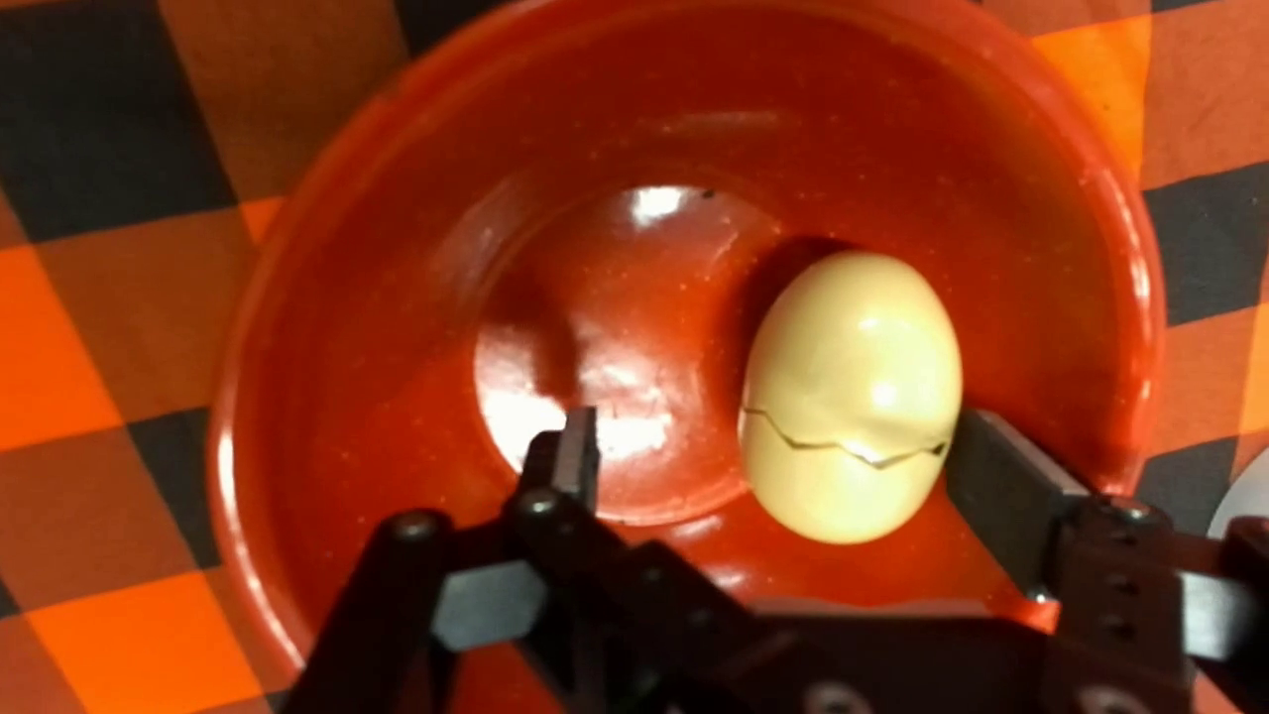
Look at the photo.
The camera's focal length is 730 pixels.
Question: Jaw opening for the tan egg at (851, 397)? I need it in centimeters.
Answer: about 4.2 cm

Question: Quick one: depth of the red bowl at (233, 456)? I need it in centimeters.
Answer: about 12.2 cm

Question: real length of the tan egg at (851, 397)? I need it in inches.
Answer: about 2.4 in

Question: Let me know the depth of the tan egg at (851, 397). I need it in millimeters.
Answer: about 140 mm

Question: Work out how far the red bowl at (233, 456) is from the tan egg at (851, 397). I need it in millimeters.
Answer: about 111 mm

